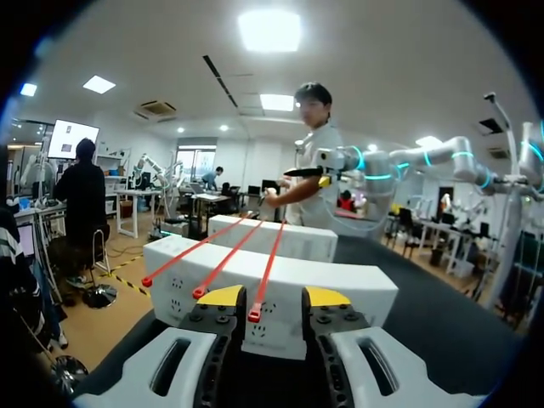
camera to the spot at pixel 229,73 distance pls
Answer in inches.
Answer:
79.1 in.
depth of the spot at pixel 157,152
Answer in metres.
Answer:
4.581 m.
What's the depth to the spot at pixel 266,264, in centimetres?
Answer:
18.0 cm.
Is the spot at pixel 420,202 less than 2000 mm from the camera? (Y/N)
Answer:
N.
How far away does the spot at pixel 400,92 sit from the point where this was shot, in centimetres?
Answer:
171.5 cm.
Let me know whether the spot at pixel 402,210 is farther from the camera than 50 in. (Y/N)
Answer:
Y.
